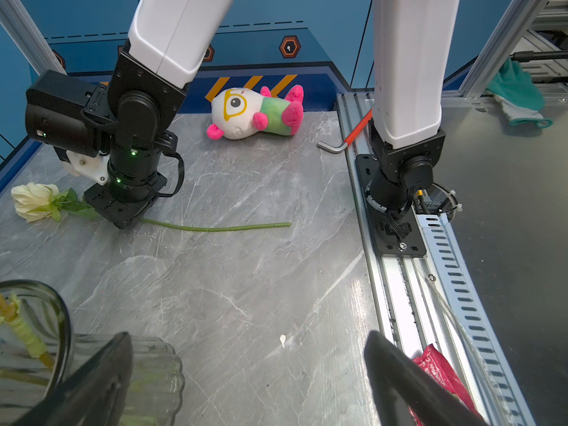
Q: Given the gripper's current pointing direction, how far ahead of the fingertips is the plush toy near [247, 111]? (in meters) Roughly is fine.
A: 0.44 m
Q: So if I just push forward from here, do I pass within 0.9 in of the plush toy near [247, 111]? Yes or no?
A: no
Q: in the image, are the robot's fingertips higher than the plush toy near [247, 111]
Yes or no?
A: no
